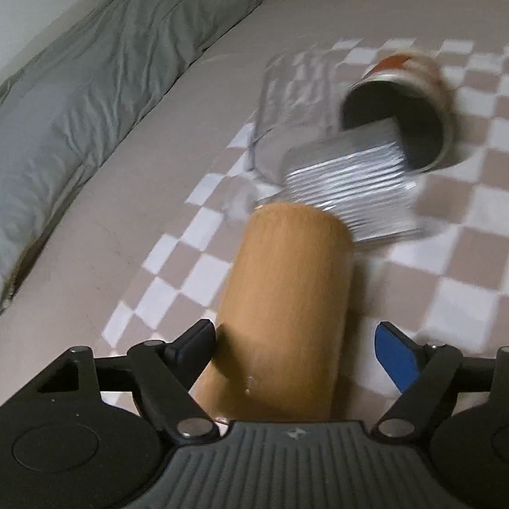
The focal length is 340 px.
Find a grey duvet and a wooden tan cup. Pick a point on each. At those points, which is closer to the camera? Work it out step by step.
Grey duvet: pixel (76, 101), depth ≈ 68.8 cm
Wooden tan cup: pixel (282, 311), depth ≈ 14.7 cm
Comparison: 14.7 < 68.8
Closer: wooden tan cup
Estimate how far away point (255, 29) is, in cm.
81.9
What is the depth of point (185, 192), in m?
0.506
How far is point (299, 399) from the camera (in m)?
0.134
